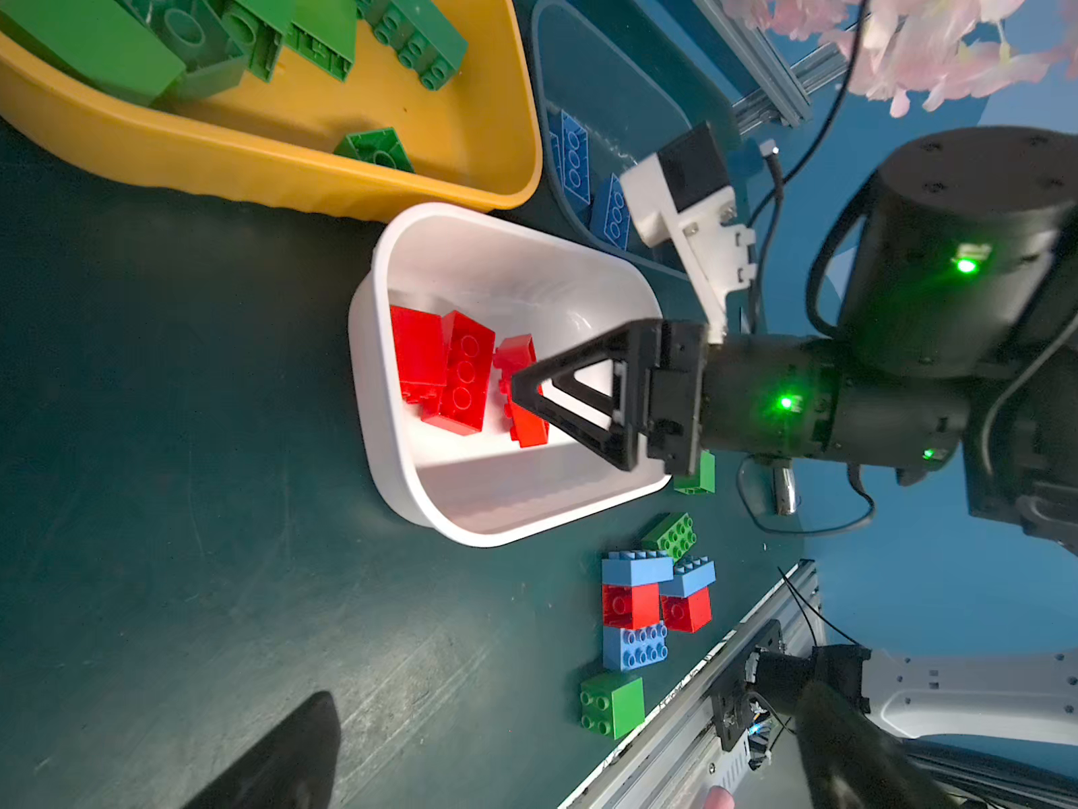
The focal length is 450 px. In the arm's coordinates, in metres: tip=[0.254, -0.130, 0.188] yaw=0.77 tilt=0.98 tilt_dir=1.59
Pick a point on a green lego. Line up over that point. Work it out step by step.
Green lego: at (610, 692)
Spot straight below the gripper: (293, 612)
Offset right in the image ~ 0.210 m
Offset up in the image ~ -0.075 m
Image right, in the arm's axes = (cos(yaw), sin(yaw)) = (cos(0.77), sin(0.77)) = (0.718, 0.696)
Image up, in the arm's axes = (-sin(yaw), cos(yaw)) = (-0.696, 0.718)
Move = offset right * image right + offset up * image up = 0.210 * (0.718, 0.696) + (-0.075) * (-0.696, 0.718) = (0.203, 0.092) m
New position = tip + move = (0.254, -0.130) + (0.203, 0.092) = (0.457, -0.038) m
Length of the move = sqrt(0.203**2 + 0.092**2) = 0.223 m
Lined up before the move (within 0.02 m)? 0.223 >= 0.02, so no
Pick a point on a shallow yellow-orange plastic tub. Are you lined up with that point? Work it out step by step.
Shallow yellow-orange plastic tub: at (246, 144)
Spot straight below the gripper: (293, 612)
Offset right in the image ~ -0.050 m
Offset up in the image ~ 0.164 m
Image right, in the arm's axes = (cos(yaw), sin(yaw)) = (cos(0.77), sin(0.77)) = (0.718, 0.696)
Image up, in the arm's axes = (-sin(yaw), cos(yaw)) = (-0.696, 0.718)
Move = offset right * image right + offset up * image up = -0.050 * (0.718, 0.696) + 0.164 * (-0.696, 0.718) = (-0.150, 0.083) m
New position = tip + move = (0.254, -0.130) + (-0.150, 0.083) = (0.104, -0.047) m
Length of the move = sqrt((-0.150)**2 + 0.083**2) = 0.171 m
Lined up (within 0.02 m)? 0.171 >= 0.02, so no
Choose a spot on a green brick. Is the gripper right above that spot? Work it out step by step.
Green brick: at (80, 35)
Spot straight below the gripper: (293, 612)
Offset right in the image ~ -0.095 m
Offset up in the image ~ 0.192 m
Image right, in the arm's axes = (cos(yaw), sin(yaw)) = (cos(0.77), sin(0.77)) = (0.718, 0.696)
Image up, in the arm's axes = (-sin(yaw), cos(yaw)) = (-0.696, 0.718)
Move = offset right * image right + offset up * image up = -0.095 * (0.718, 0.696) + 0.192 * (-0.696, 0.718) = (-0.202, 0.072) m
New position = tip + move = (0.254, -0.130) + (-0.202, 0.072) = (0.052, -0.058) m
Length of the move = sqrt((-0.202)**2 + 0.072**2) = 0.214 m
Lined up (within 0.02 m)? 0.214 >= 0.02, so no
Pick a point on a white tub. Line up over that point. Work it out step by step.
White tub: at (533, 284)
Spot straight below the gripper: (293, 612)
Offset right in the image ~ 0.125 m
Offset up in the image ~ 0.195 m
Image right, in the arm's axes = (cos(yaw), sin(yaw)) = (cos(0.77), sin(0.77)) = (0.718, 0.696)
Image up, in the arm's axes = (-sin(yaw), cos(yaw)) = (-0.696, 0.718)
Move = offset right * image right + offset up * image up = 0.125 * (0.718, 0.696) + 0.195 * (-0.696, 0.718) = (-0.046, 0.227) m
New position = tip + move = (0.254, -0.130) + (-0.046, 0.227) = (0.208, 0.097) m
Length of the move = sqrt((-0.046)**2 + 0.227**2) = 0.232 m
Lined up before the move (within 0.02 m)? 0.232 >= 0.02, so no
